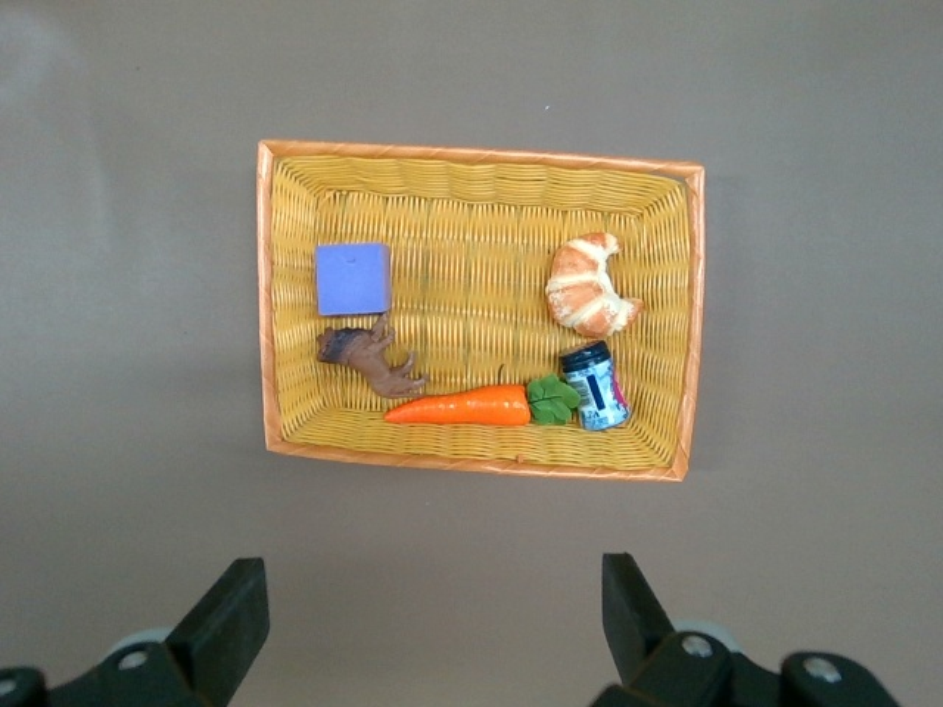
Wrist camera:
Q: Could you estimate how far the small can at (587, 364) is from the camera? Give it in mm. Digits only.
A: 526
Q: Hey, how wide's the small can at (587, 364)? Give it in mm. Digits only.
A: 38
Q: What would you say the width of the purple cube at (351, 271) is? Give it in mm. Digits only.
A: 64
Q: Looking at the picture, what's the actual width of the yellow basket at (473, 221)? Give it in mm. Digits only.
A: 391
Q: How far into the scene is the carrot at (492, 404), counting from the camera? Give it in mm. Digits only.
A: 547
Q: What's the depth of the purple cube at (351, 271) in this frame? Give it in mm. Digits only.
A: 506
